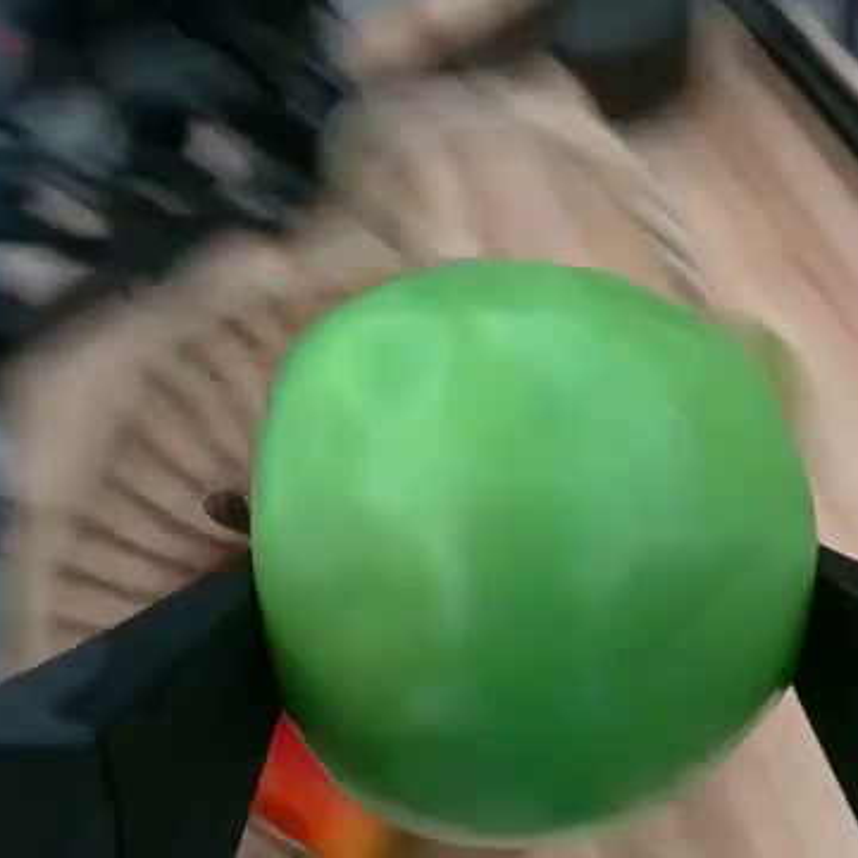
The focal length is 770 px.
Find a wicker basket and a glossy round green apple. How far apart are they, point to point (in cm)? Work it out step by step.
Wicker basket: pixel (485, 170), depth ≈ 61.7 cm
Glossy round green apple: pixel (537, 523), depth ≈ 7.8 cm
Offset across the image ≈ 21.9 cm
Depth offset = 61.7 − 7.8 = 53.9 cm
Total distance = √(offset across the image² + depth offset²) = √(21.9² + 53.9²) = 58.2 cm
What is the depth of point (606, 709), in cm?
8.1
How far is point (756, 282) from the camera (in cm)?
49.8
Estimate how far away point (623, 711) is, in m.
0.081
